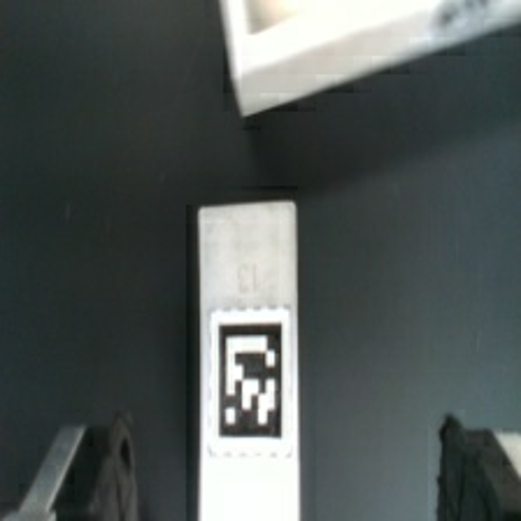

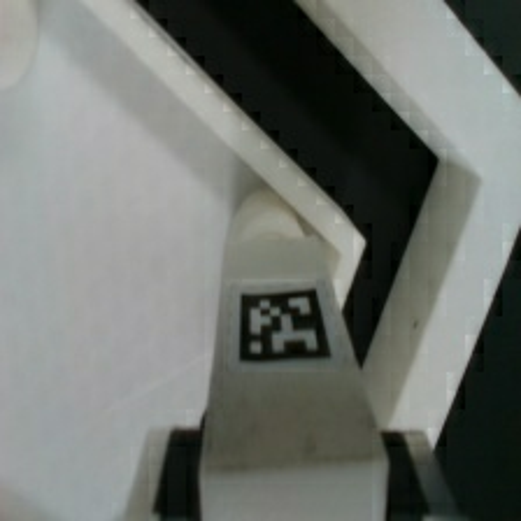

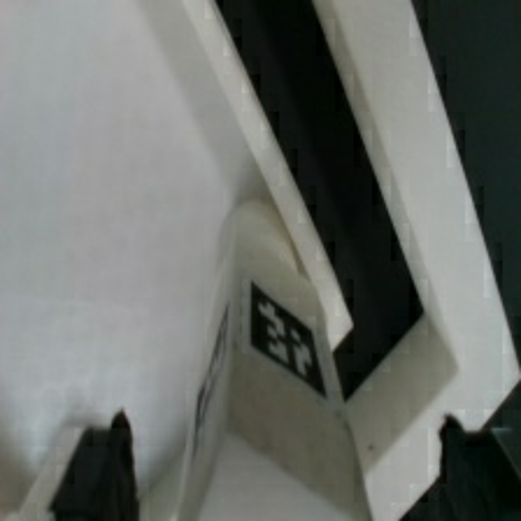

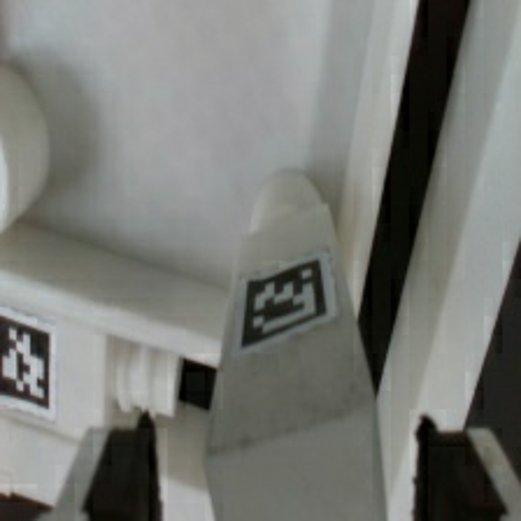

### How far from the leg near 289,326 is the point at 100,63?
about 4.0 inches

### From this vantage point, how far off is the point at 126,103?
about 5.6 inches

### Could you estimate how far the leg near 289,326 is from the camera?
about 3.3 inches

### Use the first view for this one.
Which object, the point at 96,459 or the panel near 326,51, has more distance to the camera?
the panel near 326,51

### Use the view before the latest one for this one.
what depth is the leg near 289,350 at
about 3.7 inches

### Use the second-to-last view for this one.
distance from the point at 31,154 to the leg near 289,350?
about 4.5 inches

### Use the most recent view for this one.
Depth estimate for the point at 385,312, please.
about 6.4 inches

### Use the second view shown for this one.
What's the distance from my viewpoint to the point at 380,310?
about 6.6 inches

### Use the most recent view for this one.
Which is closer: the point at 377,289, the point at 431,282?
the point at 431,282

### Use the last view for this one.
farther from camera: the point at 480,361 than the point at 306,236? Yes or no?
yes

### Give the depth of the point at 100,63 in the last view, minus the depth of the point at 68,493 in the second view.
-1.1 inches

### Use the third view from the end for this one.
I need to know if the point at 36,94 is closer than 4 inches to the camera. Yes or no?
no

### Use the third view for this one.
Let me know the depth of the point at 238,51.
about 5.5 inches

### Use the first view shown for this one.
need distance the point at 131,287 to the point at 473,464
about 4.7 inches

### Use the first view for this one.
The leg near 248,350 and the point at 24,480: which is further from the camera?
the point at 24,480

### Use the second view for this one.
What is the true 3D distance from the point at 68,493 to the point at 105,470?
about 0.7 inches

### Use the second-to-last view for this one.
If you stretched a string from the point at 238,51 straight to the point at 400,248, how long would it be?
about 3.3 inches

